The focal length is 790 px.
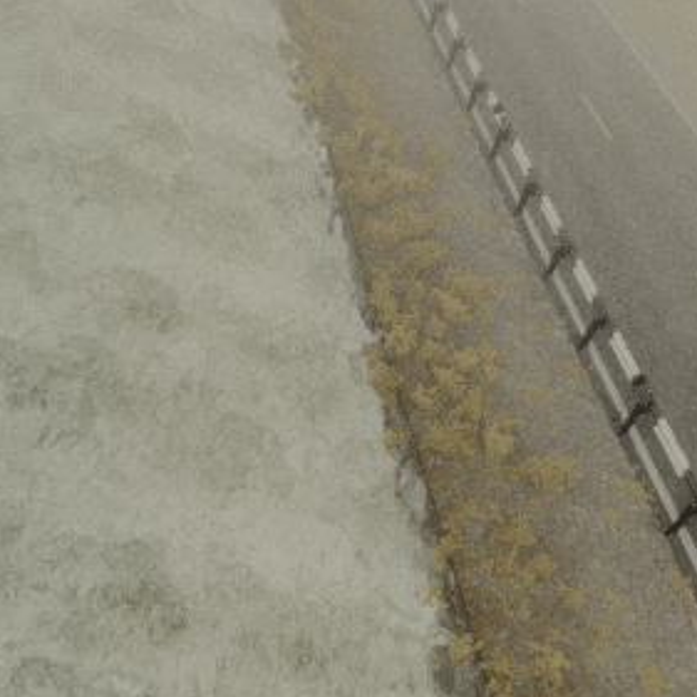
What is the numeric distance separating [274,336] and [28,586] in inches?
211

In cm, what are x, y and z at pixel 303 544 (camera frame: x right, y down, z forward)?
(-53, 274, 1122)

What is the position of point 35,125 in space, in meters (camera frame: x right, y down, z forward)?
(-5.61, -4.13, 16.74)

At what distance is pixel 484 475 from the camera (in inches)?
466

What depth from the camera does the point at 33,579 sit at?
1036cm

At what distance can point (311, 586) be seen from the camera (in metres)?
10.8

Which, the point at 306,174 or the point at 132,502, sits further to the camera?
the point at 306,174

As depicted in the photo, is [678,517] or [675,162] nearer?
[678,517]

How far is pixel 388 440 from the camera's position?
1210 cm

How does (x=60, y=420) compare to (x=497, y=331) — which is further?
(x=497, y=331)

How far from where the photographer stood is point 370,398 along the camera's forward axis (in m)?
13.1

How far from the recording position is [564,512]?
38.0 ft

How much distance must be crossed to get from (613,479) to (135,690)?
7.33 metres

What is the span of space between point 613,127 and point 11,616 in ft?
57.5

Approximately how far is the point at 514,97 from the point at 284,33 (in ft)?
19.6

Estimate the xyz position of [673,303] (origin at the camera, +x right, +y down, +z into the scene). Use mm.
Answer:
(6711, -925, 15441)

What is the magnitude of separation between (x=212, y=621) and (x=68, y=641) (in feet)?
5.12

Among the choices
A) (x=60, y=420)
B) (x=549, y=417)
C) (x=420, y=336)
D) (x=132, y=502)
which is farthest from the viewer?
(x=420, y=336)

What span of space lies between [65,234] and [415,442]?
6985 mm

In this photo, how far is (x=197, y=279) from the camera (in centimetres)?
1455

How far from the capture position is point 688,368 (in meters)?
14.1

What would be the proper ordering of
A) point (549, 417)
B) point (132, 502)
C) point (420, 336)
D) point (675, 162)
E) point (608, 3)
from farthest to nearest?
point (608, 3) > point (675, 162) > point (420, 336) > point (549, 417) > point (132, 502)

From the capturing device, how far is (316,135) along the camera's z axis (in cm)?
1751
